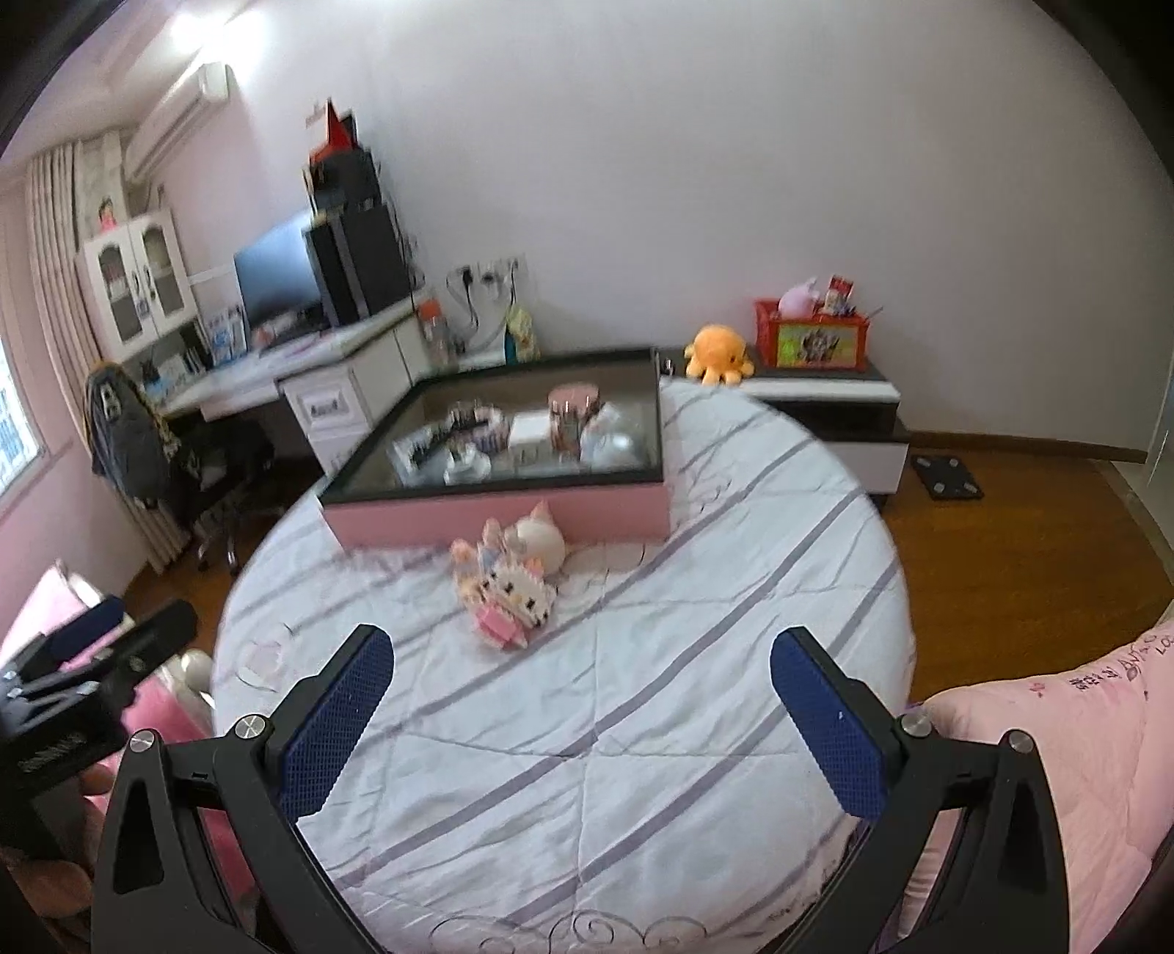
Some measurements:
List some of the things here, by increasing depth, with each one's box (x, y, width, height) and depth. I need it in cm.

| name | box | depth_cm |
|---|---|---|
| pink display box | [320, 349, 350, 200] | 32.4 |
| pink plush toy | [779, 277, 41, 44] | 110.1 |
| red toy box | [755, 299, 114, 71] | 111.0 |
| black computer tower | [306, 204, 105, 122] | 112.9 |
| orange octopus plush | [685, 325, 69, 60] | 113.4 |
| black bathroom scale | [911, 454, 73, 46] | 123.7 |
| computer monitor | [234, 211, 89, 118] | 129.1 |

